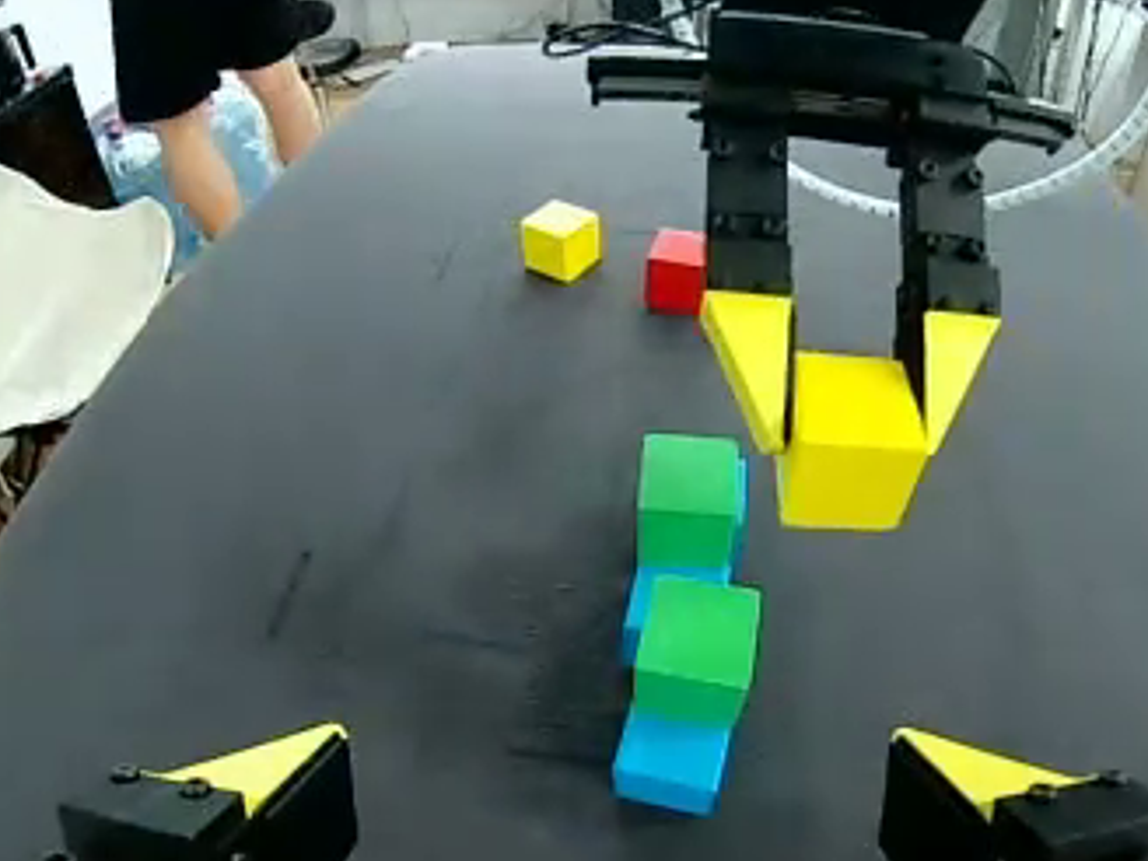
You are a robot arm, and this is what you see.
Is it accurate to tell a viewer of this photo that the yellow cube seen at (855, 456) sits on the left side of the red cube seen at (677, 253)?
no

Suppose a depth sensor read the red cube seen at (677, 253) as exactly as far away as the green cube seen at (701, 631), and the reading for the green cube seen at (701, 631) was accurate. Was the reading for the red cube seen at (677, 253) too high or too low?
too low

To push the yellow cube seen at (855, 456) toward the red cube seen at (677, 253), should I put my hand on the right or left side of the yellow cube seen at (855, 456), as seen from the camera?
right

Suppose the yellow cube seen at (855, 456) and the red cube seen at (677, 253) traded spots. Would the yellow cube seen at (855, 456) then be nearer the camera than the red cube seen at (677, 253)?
no

